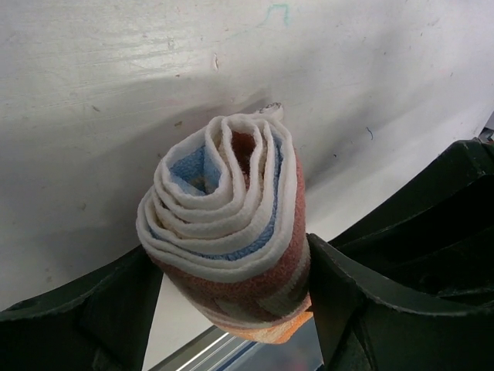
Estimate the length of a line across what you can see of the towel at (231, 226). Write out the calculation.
Physical span ≈ 5.9 cm
Endpoints: (138, 234), (304, 221)
Span in pixels = √((304 - 138)² + (234 - 221)²) = 167 px
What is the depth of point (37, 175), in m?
0.100
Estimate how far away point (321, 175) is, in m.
0.233
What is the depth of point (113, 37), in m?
0.093
